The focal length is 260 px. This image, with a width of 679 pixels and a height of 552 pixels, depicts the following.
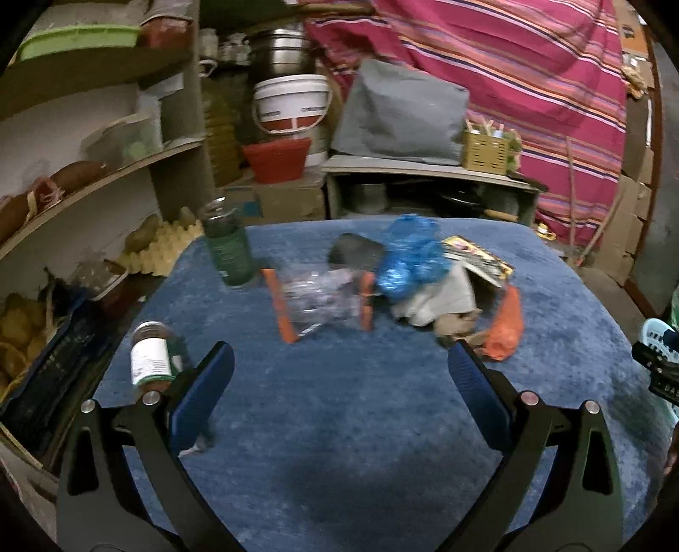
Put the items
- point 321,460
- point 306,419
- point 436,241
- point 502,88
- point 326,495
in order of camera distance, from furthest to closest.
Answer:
point 502,88
point 436,241
point 306,419
point 321,460
point 326,495

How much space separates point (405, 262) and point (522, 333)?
17.4cm

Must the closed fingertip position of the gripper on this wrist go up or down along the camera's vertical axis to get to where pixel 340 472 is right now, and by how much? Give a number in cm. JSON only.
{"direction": "down", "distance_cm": 11.8}

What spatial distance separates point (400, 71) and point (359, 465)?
99.5 cm

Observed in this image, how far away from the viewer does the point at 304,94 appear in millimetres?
788

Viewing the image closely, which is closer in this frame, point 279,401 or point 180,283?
point 279,401

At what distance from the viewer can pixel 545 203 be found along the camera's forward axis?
105.7 cm

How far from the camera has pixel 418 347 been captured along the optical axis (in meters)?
0.258

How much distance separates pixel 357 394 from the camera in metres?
0.218

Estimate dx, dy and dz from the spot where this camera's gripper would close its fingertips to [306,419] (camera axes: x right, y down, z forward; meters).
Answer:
(-0.029, 0.093, 0.068)

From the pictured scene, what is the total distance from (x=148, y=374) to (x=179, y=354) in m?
0.061

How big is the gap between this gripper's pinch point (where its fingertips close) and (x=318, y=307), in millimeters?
139

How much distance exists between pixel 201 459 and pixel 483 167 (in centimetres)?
96.7

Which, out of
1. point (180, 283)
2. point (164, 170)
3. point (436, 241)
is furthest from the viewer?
point (164, 170)

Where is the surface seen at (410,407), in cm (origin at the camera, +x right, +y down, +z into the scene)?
(6.1, 11.9, 20.1)

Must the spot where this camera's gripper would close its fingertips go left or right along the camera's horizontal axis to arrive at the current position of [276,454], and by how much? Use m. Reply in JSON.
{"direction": "left", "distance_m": 0.051}

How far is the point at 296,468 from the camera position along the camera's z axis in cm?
15.9

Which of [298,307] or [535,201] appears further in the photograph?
[535,201]

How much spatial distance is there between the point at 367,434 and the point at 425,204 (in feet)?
3.123

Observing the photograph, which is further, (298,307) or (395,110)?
(395,110)

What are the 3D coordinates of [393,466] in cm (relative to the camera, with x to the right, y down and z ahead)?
(4.1, 15.0, 15.7)

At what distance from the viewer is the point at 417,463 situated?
156 mm

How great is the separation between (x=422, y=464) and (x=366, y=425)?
0.192 feet

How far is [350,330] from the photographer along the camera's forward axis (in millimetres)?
285

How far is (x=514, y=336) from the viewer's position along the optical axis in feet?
0.742

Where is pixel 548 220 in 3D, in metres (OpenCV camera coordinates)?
(1.150, -0.276, 1.087)

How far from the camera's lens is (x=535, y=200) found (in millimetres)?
695
